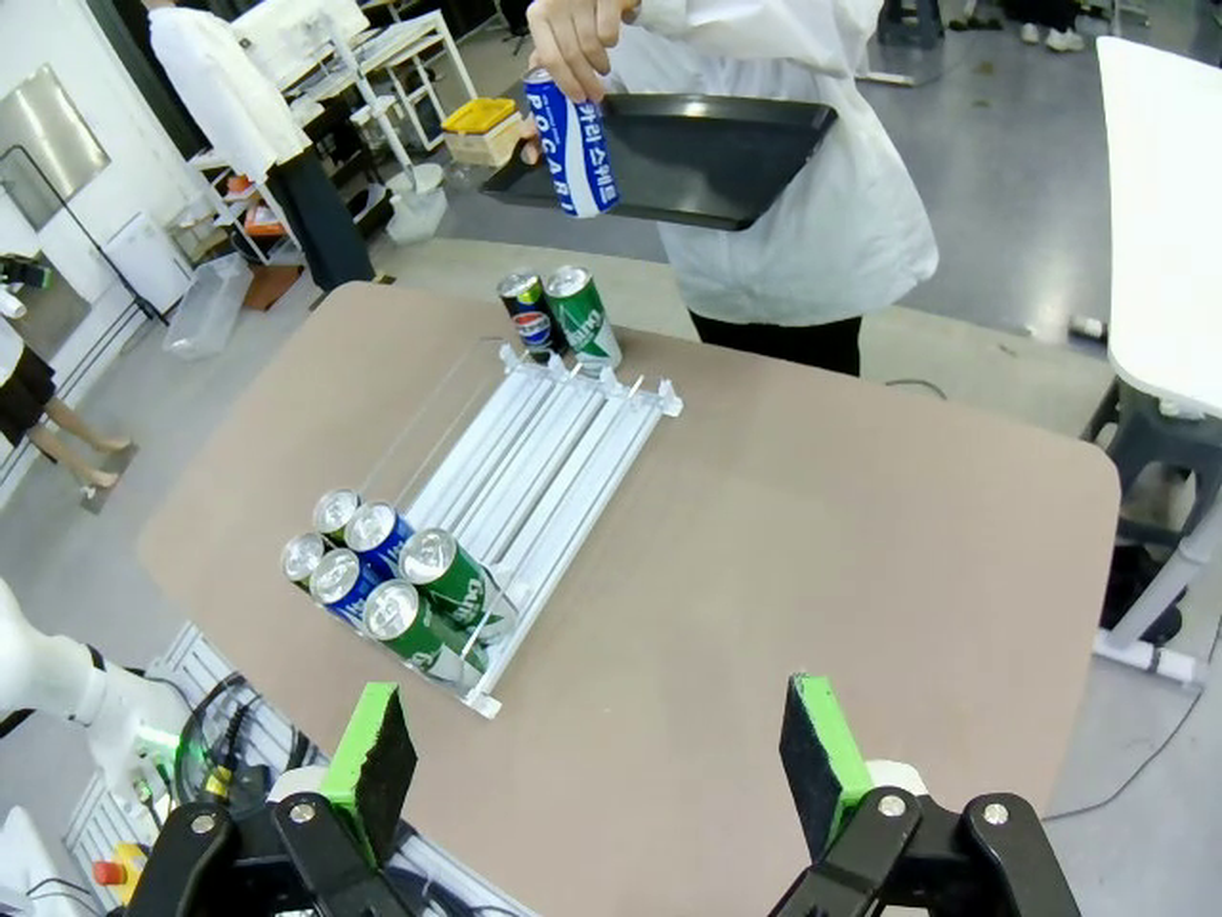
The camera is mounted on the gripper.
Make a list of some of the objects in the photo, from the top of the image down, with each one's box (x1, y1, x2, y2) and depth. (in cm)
1. white table: [302, 11, 477, 151], 290.9 cm
2. white table: [1096, 38, 1222, 682], 86.4 cm
3. yellow box: [443, 99, 521, 168], 299.1 cm
4. white bucket: [388, 164, 449, 245], 289.9 cm
5. clear plastic bin: [162, 254, 252, 359], 295.9 cm
6. green soda can: [544, 266, 622, 374], 70.5 cm
7. black soda can: [496, 271, 567, 363], 75.6 cm
8. white can rack: [361, 340, 684, 718], 76.1 cm
9. gray stool: [1083, 380, 1222, 548], 108.6 cm
10. green soda can: [399, 529, 517, 642], 55.1 cm
11. green soda can: [361, 579, 487, 686], 51.8 cm

